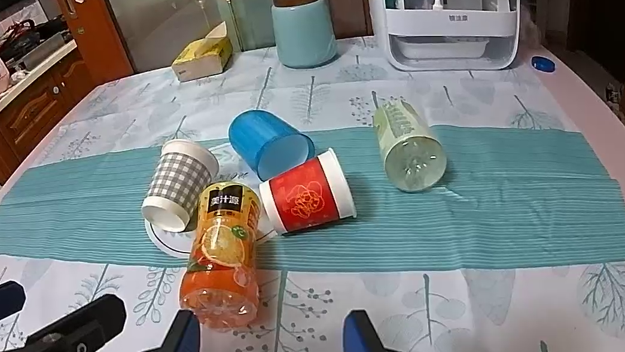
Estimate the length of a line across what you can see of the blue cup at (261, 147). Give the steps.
Physical size ≈ 6.2 cm
Opposite edges: (246, 161), (288, 124)
Apparent size = sqrt((288 - 246)^2 + (161 - 124)^2) = 56 px
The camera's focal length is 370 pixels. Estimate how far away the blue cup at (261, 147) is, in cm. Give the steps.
Distance from the camera = focal length * physical size / apparent size = 370 * 6.2 / 56 = 41.0 cm
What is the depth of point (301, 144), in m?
0.397
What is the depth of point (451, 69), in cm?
53.6
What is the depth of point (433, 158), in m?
0.337
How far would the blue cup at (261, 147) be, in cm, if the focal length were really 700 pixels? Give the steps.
Distance from the camera = focal length * physical size / apparent size = 700 * 6.2 / 56 = 77.5 cm
